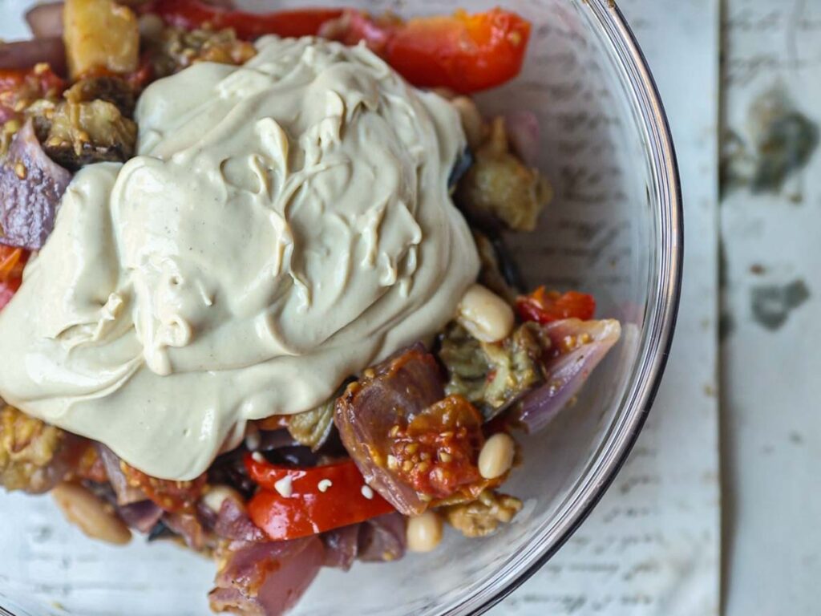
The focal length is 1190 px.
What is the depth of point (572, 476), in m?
0.316
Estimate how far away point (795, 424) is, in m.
0.361
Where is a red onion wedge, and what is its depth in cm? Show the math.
Location: (568, 366)
Endpoints: (526, 428), (599, 320)
Apparent span = √((599 − 526)² + (428 − 320)²) = 130 px
Real span ≈ 3.3 cm
Depth = focal length × real span ÷ apparent span = 1190 × 3.3 ÷ 130 = 30.2 cm
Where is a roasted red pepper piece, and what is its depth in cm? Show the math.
Location: (446, 46)
Endpoints: (322, 33), (523, 53)
Apparent span = √((523 − 322)² + (53 − 33)²) = 202 px
Real span ≈ 5.7 cm
Depth = focal length × real span ÷ apparent span = 1190 × 5.7 ÷ 202 = 33.6 cm
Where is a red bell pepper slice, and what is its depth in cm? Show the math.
Location: (310, 499)
Endpoints: (251, 499), (389, 504)
Apparent span = √((389 − 251)² + (504 − 499)²) = 138 px
Real span ≈ 3.5 cm
Depth = focal length × real span ÷ apparent span = 1190 × 3.5 ÷ 138 = 30.2 cm
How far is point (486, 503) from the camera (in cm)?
30.4
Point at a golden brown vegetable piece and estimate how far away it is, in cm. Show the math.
Location: (503, 184)
Endpoints: (481, 145), (527, 230)
Apparent span = √((527 − 481)² + (230 − 145)²) = 97 px
Real span ≈ 2.6 cm
Depth = focal length × real span ÷ apparent span = 1190 × 2.6 ÷ 97 = 31.9 cm
